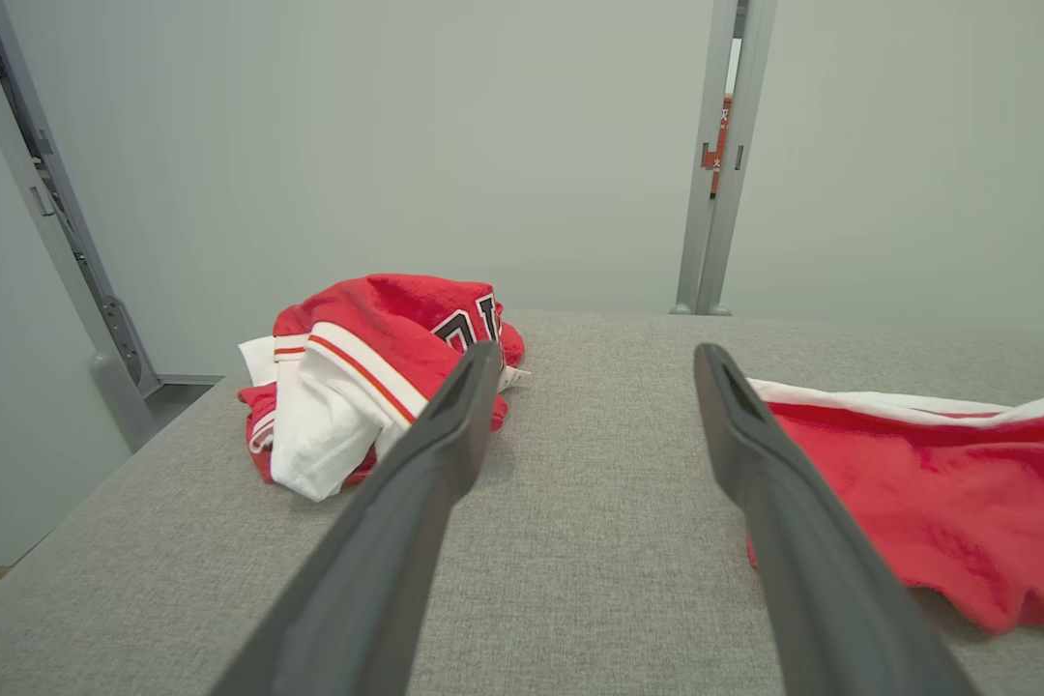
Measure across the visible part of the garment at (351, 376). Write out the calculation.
Actual span ≈ 16.1 cm
Endpoints: (248, 442), (490, 288)
Span in the image = √((490 − 248)² + (442 − 288)²) = 287 px
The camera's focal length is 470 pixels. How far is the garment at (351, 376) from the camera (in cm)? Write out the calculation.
Distance = focal length × actual span / span in the image = 470 × 16.1 / 287 = 26.4 cm
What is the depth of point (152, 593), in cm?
21.2
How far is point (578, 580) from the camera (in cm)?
22.2
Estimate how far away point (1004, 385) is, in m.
0.372
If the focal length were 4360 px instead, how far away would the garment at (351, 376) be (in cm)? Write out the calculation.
Distance = focal length × actual span / span in the image = 4360 × 16.1 / 287 = 244.6 cm
